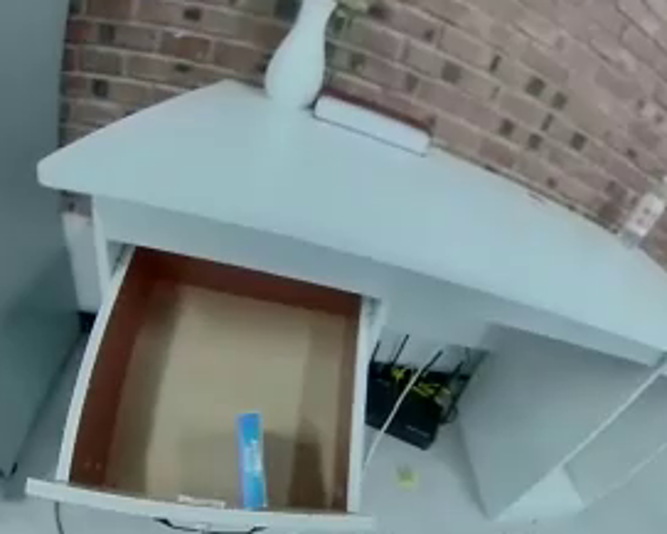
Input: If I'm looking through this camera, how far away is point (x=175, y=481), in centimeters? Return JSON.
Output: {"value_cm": 42.7}
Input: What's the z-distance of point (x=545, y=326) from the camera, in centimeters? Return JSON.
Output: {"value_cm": 40.4}
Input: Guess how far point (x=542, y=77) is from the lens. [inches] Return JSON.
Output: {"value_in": 32.2}
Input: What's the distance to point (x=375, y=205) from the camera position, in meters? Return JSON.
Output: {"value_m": 0.454}
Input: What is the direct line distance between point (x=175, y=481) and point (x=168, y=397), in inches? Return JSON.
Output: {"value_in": 4.3}
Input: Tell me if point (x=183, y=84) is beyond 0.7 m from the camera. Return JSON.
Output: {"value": true}
